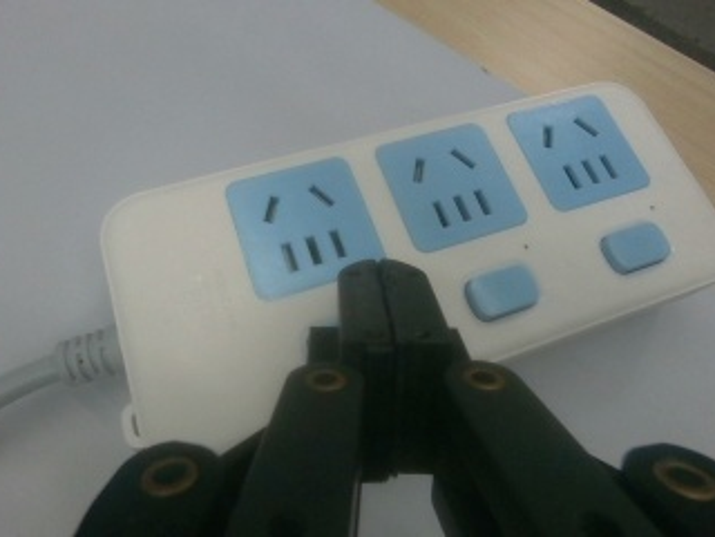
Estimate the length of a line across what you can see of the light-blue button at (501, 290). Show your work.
Physical size ~ 1.1 cm
Opposite edges: (495, 272), (510, 314)
Size in pixels = sqrt((510 - 495)**2 + (314 - 272)**2) = 45 px
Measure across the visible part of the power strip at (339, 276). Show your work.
Physical size ~ 16.4 cm
Opposite edges: (122, 339), (691, 176)
Size in pixels = sqrt((691 - 122)**2 + (339 - 176)**2) = 592 px
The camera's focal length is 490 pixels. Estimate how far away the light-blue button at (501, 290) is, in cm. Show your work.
Distance from the camera = focal length * physical size / size in pixels = 490 * 1.1 / 45 = 12.0 cm
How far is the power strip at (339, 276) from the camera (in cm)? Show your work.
Distance from the camera = focal length * physical size / size in pixels = 490 * 16.4 / 592 = 13.6 cm
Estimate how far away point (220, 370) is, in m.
0.112
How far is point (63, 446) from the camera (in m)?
0.130
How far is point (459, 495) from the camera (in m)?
0.069
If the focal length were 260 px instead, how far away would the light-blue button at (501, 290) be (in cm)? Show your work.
Distance from the camera = focal length * physical size / size in pixels = 260 * 1.1 / 45 = 6.4 cm
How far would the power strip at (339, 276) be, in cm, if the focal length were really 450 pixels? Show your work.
Distance from the camera = focal length * physical size / size in pixels = 450 * 16.4 / 592 = 12.5 cm
